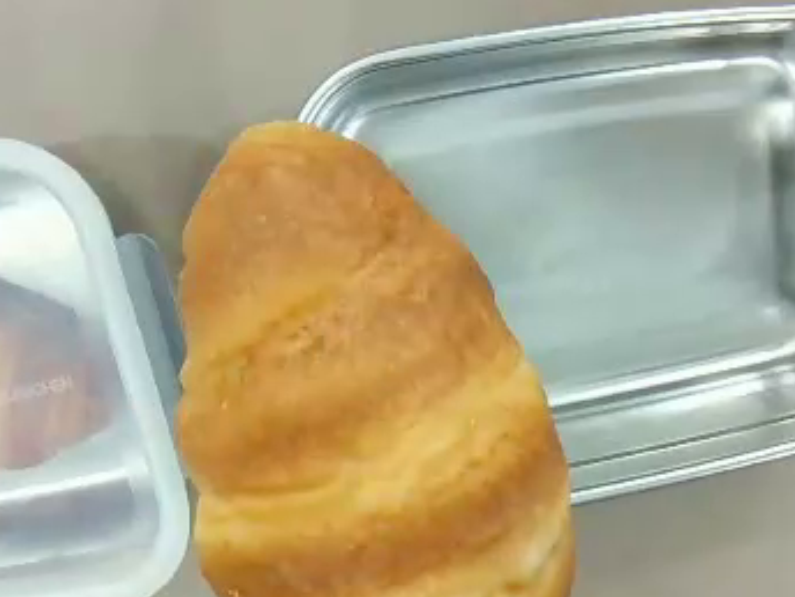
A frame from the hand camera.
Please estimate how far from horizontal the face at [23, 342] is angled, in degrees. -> 39 degrees
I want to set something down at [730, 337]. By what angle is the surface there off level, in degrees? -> 24 degrees
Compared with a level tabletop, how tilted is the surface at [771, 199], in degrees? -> 12 degrees
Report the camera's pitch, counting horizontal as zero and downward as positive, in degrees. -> 77 degrees
